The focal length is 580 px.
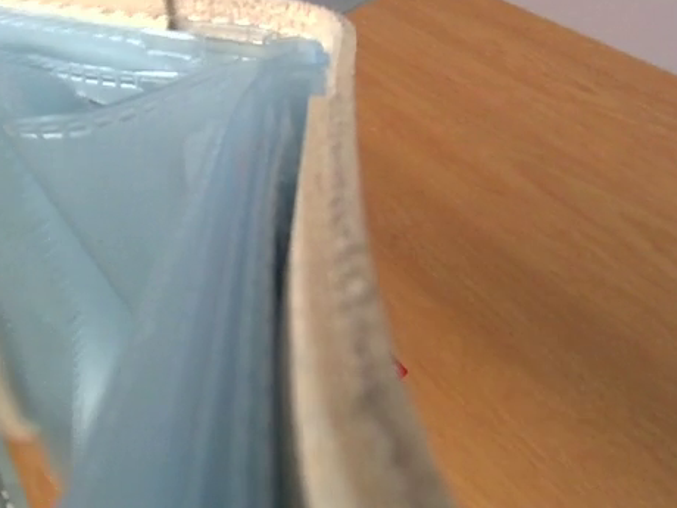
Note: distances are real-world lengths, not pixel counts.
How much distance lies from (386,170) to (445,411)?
250 mm

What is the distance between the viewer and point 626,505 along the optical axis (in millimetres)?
375

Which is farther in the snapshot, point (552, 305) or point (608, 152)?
point (608, 152)

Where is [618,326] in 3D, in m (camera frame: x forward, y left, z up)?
(0.451, -0.208, -0.054)

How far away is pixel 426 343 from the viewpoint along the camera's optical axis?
1.506ft

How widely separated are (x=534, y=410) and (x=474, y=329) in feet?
0.25

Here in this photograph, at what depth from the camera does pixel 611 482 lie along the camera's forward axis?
15.14 inches

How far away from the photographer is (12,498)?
0.42m

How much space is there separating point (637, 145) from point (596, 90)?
82 mm

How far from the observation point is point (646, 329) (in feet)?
1.47

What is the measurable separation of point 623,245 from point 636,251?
11mm

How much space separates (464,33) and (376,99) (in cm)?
14.3

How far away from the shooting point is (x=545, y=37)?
0.67m

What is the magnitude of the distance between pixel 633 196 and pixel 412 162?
0.633 ft

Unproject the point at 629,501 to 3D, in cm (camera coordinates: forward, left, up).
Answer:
(37.7, -18.4, -15.7)

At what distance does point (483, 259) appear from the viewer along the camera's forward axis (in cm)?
50.0

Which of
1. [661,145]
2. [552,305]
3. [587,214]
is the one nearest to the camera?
[552,305]

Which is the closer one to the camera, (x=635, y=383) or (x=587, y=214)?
(x=635, y=383)

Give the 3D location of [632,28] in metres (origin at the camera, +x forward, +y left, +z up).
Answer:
(0.620, -0.293, 0.225)

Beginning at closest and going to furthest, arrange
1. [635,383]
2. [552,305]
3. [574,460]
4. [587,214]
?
[574,460] < [635,383] < [552,305] < [587,214]

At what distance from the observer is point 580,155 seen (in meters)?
0.56

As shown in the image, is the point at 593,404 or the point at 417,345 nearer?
the point at 593,404

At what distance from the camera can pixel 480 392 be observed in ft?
1.41
